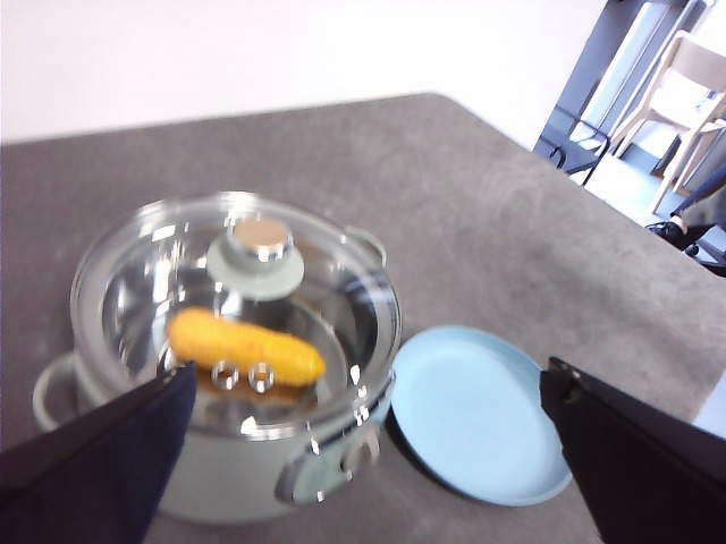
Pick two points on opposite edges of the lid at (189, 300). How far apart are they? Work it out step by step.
Real span ≈ 24.0 cm
Edges: (78, 271), (391, 355)
Apparent span = √((391 − 78)² + (355 − 271)²) = 324 px
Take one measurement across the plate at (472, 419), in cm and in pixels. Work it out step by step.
Real span ≈ 19.8 cm
Edges: (447, 326), (500, 503)
Apparent span = √((500 − 447)² + (503 − 326)²) = 185 px
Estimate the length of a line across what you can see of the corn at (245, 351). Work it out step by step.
Real span ≈ 13.1 cm
Edges: (168, 328), (323, 374)
Apparent span = √((323 − 168)² + (374 − 328)²) = 162 px
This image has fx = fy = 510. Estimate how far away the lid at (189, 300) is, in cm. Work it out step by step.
Distance = focal length × real span ÷ apparent span = 510 × 24.0 ÷ 324 = 37.8 cm
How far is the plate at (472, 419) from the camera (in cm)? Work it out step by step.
Distance = focal length × real span ÷ apparent span = 510 × 19.8 ÷ 185 = 54.6 cm
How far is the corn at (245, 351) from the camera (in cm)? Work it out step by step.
Distance = focal length × real span ÷ apparent span = 510 × 13.1 ÷ 162 = 41.2 cm
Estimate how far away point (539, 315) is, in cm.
69.2
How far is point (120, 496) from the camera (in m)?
0.098
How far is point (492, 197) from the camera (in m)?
0.896
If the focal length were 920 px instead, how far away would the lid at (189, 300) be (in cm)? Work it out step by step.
Distance = focal length × real span ÷ apparent span = 920 × 24.0 ÷ 324 = 68.1 cm
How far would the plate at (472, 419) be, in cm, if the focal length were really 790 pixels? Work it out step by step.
Distance = focal length × real span ÷ apparent span = 790 × 19.8 ÷ 185 = 84.6 cm
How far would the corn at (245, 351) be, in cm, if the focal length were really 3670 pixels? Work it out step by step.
Distance = focal length × real span ÷ apparent span = 3670 × 13.1 ÷ 162 = 296.8 cm
